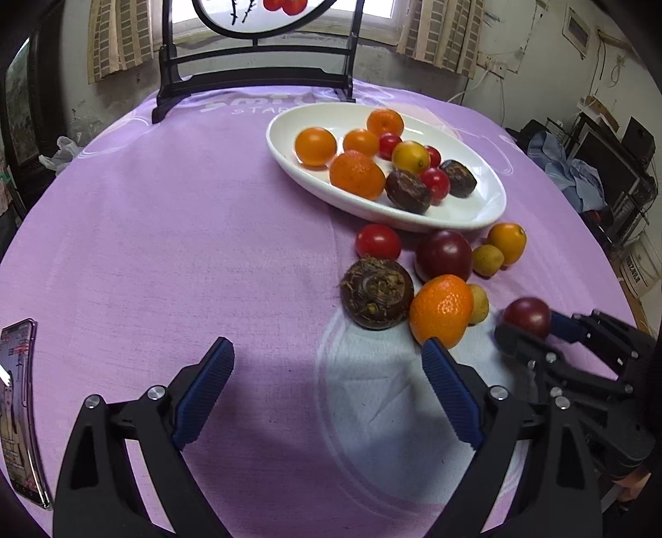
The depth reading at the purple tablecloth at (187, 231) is 17.1 cm.
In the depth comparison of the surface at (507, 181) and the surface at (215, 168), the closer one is the surface at (215, 168).
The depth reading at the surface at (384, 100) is 40.6 cm.
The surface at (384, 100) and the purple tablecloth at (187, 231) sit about 44.1 cm from each other.
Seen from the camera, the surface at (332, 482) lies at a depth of 9.2 cm.
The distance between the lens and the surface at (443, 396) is 8.7 cm.
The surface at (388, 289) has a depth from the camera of 13.5 cm.
